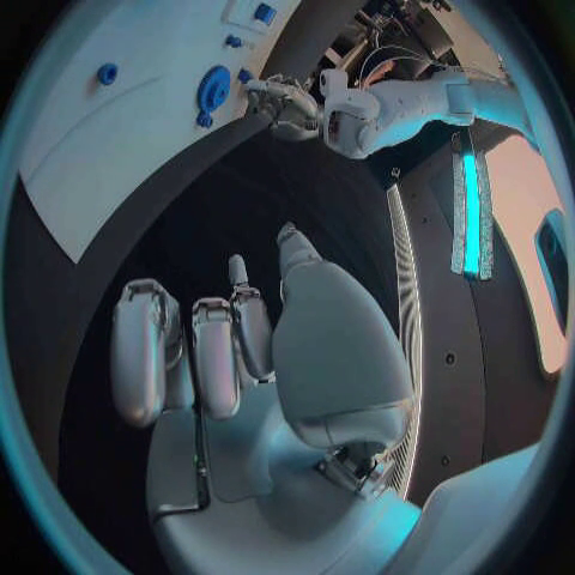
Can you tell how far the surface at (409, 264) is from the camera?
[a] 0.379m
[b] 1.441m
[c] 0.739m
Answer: b
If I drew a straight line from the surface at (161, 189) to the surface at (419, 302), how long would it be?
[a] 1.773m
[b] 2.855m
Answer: a
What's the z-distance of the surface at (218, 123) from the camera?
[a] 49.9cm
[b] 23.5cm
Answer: b
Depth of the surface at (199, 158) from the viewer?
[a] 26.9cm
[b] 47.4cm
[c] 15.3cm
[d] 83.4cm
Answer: a
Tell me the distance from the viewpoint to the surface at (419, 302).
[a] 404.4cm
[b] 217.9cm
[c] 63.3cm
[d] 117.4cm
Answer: d
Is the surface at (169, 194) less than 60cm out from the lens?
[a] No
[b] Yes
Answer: b
